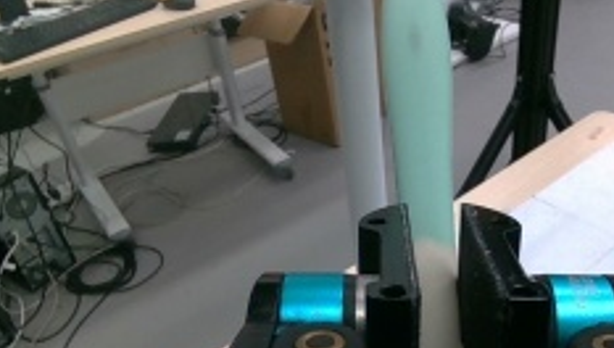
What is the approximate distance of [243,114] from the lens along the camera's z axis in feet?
8.177

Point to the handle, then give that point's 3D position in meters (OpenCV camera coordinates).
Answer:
(420,83), at (0.025, -0.019, 0.123)

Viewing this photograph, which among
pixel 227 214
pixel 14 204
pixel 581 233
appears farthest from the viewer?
pixel 227 214

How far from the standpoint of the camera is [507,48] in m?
2.690

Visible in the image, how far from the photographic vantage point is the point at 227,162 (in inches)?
86.41

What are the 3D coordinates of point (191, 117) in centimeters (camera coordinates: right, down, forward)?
(-46.3, -22.4, 244.1)

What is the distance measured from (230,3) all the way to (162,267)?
0.778 meters

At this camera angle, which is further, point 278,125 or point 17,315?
point 278,125

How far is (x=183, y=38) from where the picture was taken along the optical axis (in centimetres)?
207.6

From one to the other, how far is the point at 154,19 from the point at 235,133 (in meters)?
0.721

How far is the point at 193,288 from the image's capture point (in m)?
1.649

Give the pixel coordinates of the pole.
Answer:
(357, 83)

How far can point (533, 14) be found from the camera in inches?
59.28

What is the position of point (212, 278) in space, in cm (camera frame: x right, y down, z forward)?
(-26.9, 30.2, 167.1)

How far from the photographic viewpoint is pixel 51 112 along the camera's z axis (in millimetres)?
1869

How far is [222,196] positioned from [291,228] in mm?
329

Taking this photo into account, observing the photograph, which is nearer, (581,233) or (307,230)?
(581,233)

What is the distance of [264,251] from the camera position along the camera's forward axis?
1728 millimetres

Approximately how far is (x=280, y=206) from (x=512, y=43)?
4.989ft
